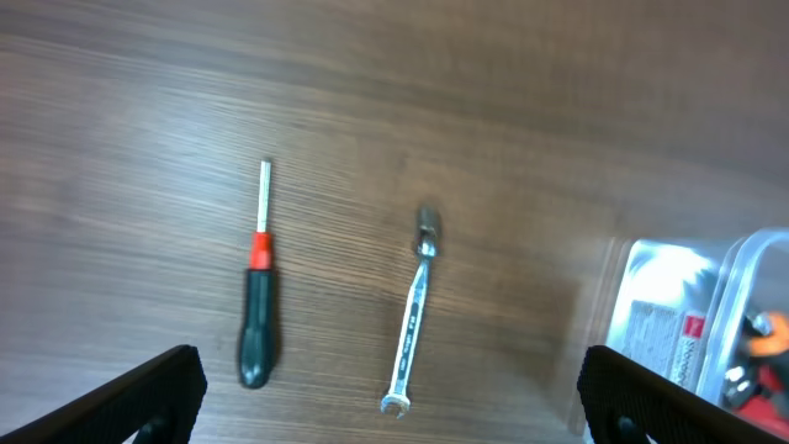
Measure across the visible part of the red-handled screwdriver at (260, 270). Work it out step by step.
Actual size: about 14.5 cm
Endpoints: (253, 388), (268, 161)
Size in the image = sqrt((268 - 253)^2 + (388 - 161)^2) = 227 px
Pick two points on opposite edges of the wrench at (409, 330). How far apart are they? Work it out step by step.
Actual size: about 13.9 cm
Endpoints: (395, 405), (433, 209)
Size in the image = sqrt((433 - 395)^2 + (405 - 209)^2) = 200 px
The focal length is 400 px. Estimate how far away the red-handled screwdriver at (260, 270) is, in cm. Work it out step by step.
Distance from the camera = focal length * actual size / size in the image = 400 * 14.5 / 227 = 25.6 cm
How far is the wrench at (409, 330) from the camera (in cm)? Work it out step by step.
Distance from the camera = focal length * actual size / size in the image = 400 * 13.9 / 200 = 27.8 cm
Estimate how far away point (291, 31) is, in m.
0.27
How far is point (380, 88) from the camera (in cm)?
27.4
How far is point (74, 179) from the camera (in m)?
0.25
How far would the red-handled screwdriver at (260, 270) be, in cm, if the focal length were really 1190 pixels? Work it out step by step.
Distance from the camera = focal length * actual size / size in the image = 1190 * 14.5 / 227 = 76.0 cm
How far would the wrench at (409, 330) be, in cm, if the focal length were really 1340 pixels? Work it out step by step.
Distance from the camera = focal length * actual size / size in the image = 1340 * 13.9 / 200 = 93.1 cm
